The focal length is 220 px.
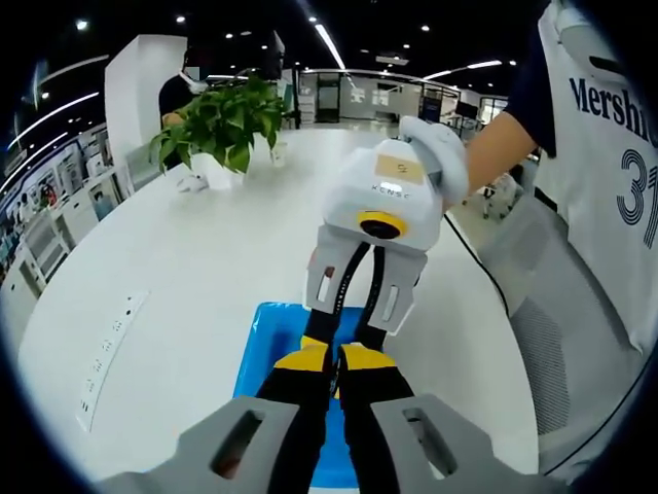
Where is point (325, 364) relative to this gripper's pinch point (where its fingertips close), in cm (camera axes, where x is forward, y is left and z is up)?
(-2.4, 0.7, 0.4)

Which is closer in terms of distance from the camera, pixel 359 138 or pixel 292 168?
pixel 292 168

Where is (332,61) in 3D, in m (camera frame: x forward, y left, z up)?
(4.358, -0.002, 5.182)

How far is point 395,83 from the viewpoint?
15.039 ft

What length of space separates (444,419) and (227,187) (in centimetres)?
66.7

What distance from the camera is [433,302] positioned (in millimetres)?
274

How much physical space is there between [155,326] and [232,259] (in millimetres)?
172

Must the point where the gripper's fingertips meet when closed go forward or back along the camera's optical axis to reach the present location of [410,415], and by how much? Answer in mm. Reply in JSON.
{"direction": "back", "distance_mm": 66}

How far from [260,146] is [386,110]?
5626 millimetres

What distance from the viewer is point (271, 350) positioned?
0.212m

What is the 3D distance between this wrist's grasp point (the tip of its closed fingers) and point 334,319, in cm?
3.9

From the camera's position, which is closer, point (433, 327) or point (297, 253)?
point (433, 327)

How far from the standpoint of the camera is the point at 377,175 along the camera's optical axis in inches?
3.88

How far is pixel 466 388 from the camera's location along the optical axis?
0.559 feet

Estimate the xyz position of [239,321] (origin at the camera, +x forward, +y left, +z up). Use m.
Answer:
(0.244, 0.118, -0.092)

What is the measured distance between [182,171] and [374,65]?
610.6 centimetres

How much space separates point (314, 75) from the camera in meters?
4.840

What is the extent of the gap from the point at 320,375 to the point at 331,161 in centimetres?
79.2

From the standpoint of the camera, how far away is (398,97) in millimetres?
4808

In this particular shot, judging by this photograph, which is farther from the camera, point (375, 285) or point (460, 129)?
point (460, 129)

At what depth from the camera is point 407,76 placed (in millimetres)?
4348

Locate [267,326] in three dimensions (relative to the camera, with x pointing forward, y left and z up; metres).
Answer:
(0.212, 0.068, -0.083)

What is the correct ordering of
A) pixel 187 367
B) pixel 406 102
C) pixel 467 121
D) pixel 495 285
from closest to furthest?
pixel 187 367 < pixel 495 285 < pixel 467 121 < pixel 406 102

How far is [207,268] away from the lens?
1.033 feet

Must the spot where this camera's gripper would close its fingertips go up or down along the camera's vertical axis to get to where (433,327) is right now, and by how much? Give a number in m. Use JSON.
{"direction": "down", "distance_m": 0.042}

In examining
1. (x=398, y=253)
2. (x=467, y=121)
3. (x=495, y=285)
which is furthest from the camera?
(x=467, y=121)

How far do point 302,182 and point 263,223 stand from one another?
0.226 metres
